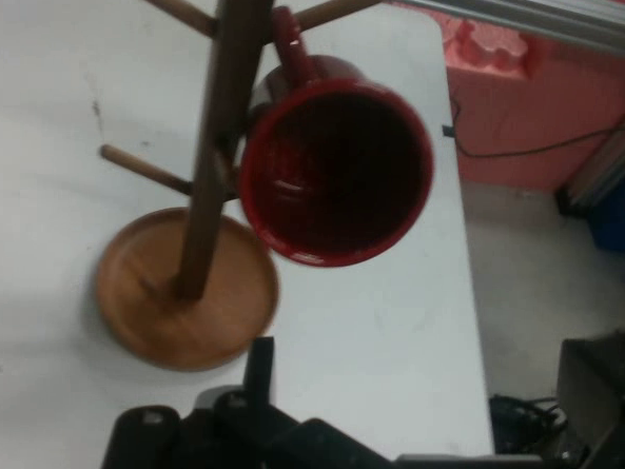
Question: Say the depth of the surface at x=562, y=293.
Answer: 142.9 cm

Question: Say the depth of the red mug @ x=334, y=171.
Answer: 40.1 cm

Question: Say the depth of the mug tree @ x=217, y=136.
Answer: 36.0 cm

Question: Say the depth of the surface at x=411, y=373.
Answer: 54.3 cm

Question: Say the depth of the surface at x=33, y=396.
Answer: 45.9 cm

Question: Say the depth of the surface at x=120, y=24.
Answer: 70.4 cm

